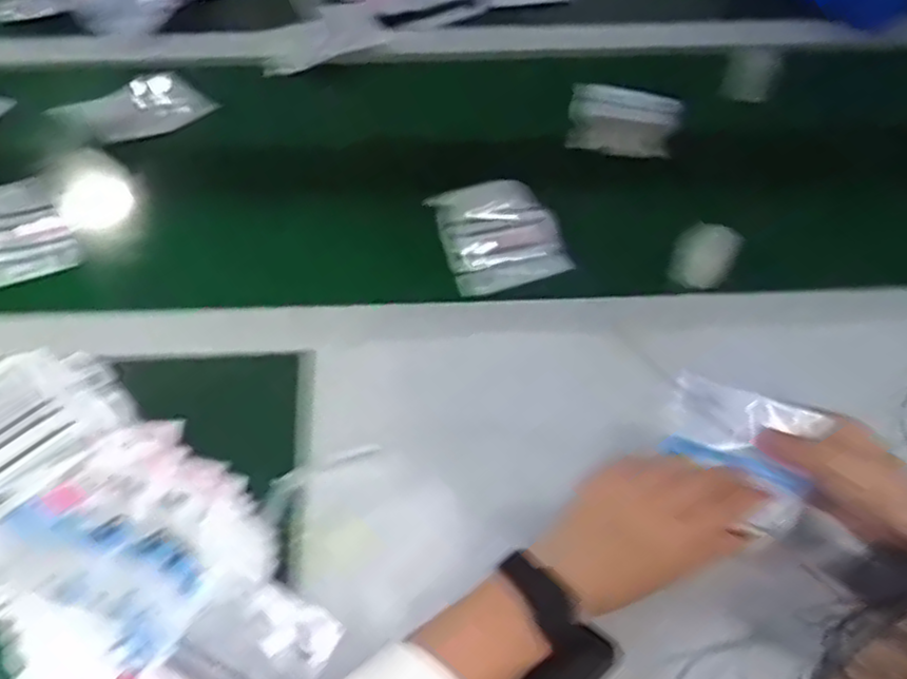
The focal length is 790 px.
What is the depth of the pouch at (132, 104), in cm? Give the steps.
Opposite edges: (46, 112), (217, 104)
True size: about 20.3 cm
Size in pixels = sqrt((217 - 46)^2 + (112 - 104)^2) = 171 px
Distance = focal length * true size / size in pixels = 790 * 20.3 / 171 = 93.8 cm
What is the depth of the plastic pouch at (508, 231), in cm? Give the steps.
Opposite edges: (481, 182), (521, 286)
True size: about 11.0 cm
Size in pixels = sqrt((521 - 481)^2 + (286 - 182)^2) = 111 px
Distance = focal length * true size / size in pixels = 790 * 11.0 / 111 = 78.3 cm
